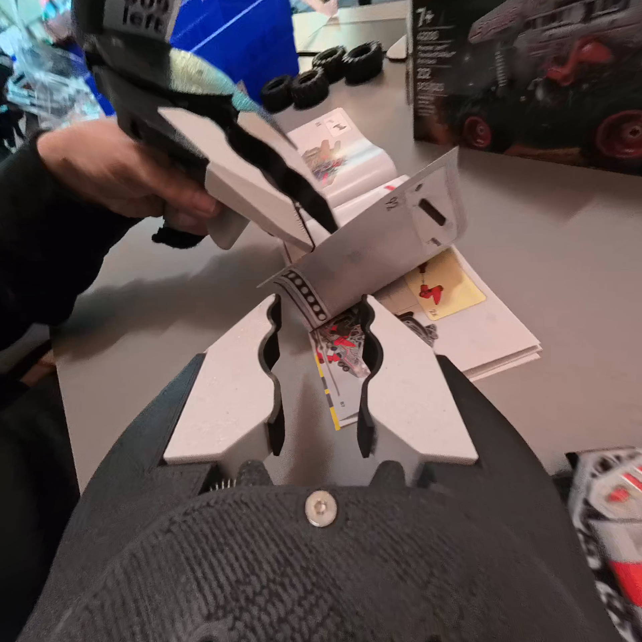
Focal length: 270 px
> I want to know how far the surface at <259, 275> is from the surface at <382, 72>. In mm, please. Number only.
356
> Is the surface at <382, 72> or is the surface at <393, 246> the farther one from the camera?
surface at <382, 72>
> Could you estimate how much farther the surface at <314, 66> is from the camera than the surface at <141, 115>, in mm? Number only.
275
